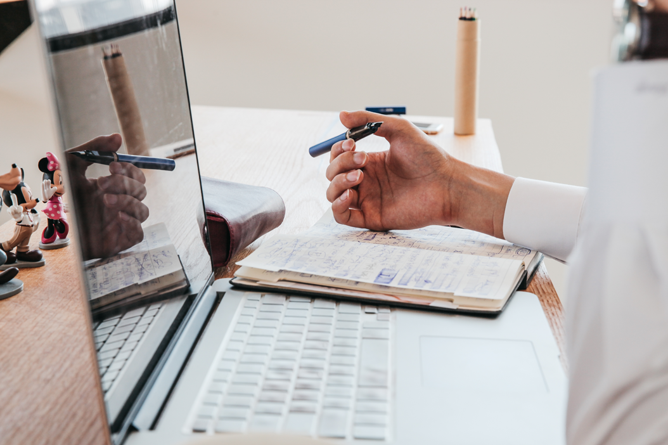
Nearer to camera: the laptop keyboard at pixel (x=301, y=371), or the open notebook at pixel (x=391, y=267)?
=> the laptop keyboard
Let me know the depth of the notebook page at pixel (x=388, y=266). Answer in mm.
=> 617 millimetres
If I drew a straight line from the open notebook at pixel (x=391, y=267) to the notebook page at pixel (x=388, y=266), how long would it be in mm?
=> 3 millimetres
